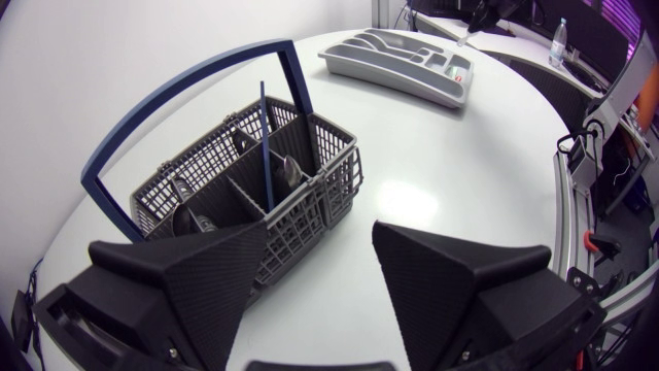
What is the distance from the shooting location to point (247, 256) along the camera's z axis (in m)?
0.078

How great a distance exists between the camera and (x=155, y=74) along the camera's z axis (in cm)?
47.0

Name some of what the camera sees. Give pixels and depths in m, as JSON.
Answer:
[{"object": "thin blue rod", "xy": [266, 144], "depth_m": 0.225}]

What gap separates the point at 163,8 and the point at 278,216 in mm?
615

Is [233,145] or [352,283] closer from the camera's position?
[352,283]

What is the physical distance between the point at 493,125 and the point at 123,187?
0.810 m

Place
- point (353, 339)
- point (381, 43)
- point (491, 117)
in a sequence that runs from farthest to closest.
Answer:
1. point (381, 43)
2. point (491, 117)
3. point (353, 339)

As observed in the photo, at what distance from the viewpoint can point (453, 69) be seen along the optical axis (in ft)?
1.755

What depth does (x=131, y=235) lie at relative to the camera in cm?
14.5

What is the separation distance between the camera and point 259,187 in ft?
0.821

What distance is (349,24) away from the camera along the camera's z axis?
1034 mm

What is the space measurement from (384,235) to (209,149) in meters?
0.240

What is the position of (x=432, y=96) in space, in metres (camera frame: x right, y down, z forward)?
(0.233, -0.148, 0.425)

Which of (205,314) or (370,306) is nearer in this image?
(205,314)

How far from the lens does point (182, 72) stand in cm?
14.0

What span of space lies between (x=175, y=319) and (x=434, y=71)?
566 mm

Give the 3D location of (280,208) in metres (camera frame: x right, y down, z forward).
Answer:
(-0.030, 0.031, 0.174)

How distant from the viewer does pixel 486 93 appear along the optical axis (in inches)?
18.16
